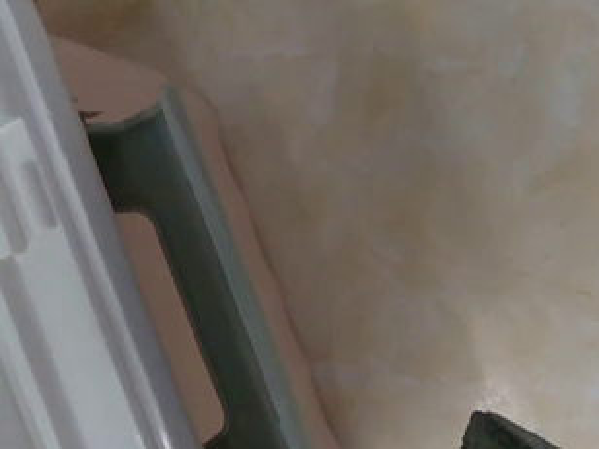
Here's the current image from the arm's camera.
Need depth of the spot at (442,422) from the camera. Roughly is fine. About 31 centimetres
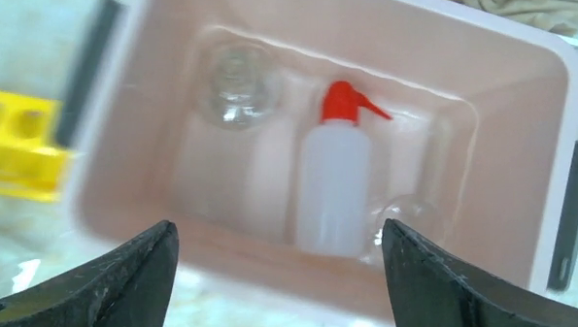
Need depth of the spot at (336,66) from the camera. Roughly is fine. About 38 centimetres
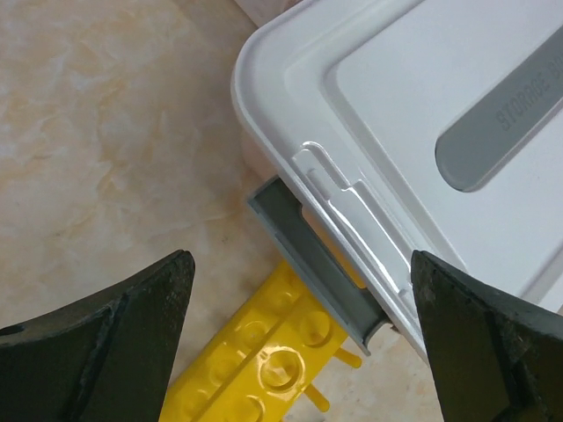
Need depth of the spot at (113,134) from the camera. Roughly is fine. About 29 centimetres
